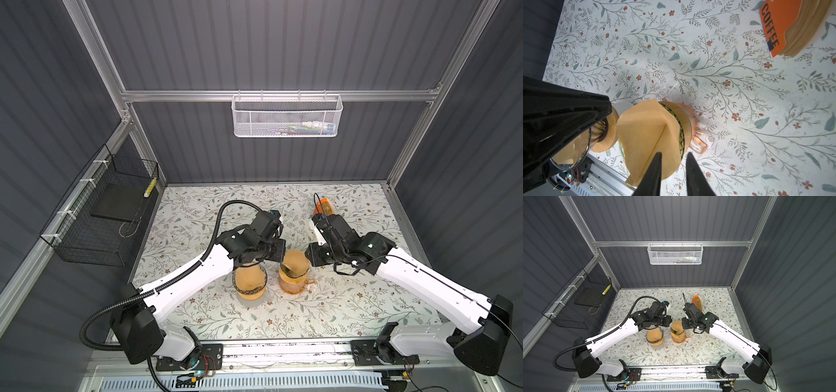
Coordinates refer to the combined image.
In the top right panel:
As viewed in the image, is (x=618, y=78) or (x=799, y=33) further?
(x=618, y=78)

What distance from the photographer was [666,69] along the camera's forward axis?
1.016 ft

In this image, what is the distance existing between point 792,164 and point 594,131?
0.378 meters

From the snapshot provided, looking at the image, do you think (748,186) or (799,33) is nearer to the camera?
(799,33)

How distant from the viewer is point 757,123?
23.9cm

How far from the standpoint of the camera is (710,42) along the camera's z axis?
282 mm

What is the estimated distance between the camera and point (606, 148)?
8.97 inches

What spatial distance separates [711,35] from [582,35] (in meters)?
0.473

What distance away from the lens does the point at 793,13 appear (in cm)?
17.8

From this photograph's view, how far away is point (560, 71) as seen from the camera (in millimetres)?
436

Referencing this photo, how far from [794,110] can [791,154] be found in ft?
0.274

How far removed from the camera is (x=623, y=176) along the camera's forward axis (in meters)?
0.321

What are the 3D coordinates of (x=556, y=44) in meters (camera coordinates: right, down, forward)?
(-0.493, -0.199, 0.458)

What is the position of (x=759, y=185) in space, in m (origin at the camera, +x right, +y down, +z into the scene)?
(0.180, 0.176, 0.229)

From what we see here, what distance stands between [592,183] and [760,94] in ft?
1.729

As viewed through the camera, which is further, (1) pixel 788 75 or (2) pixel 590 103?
(1) pixel 788 75

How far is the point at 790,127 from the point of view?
0.223 m
